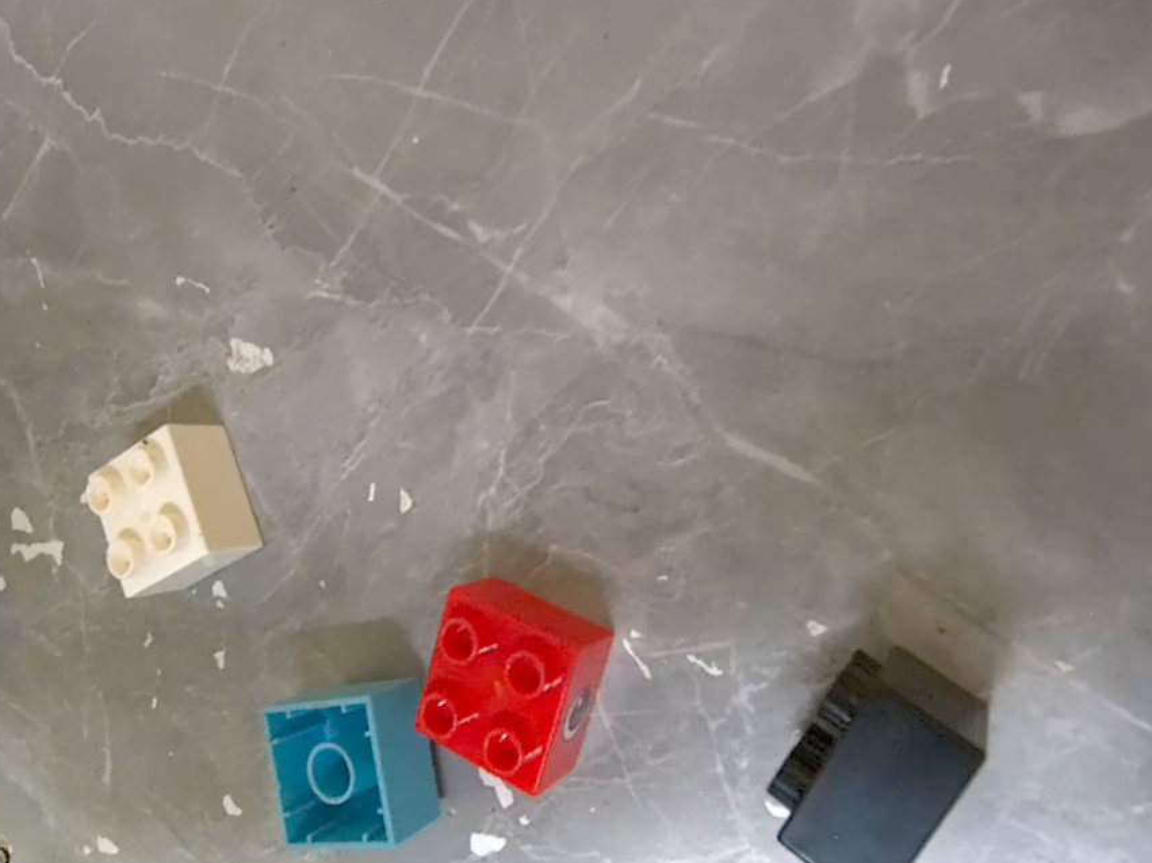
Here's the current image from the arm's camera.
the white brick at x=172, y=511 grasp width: 4 cm
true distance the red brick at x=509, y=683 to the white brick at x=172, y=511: 10 cm
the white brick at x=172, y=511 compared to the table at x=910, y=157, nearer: The table
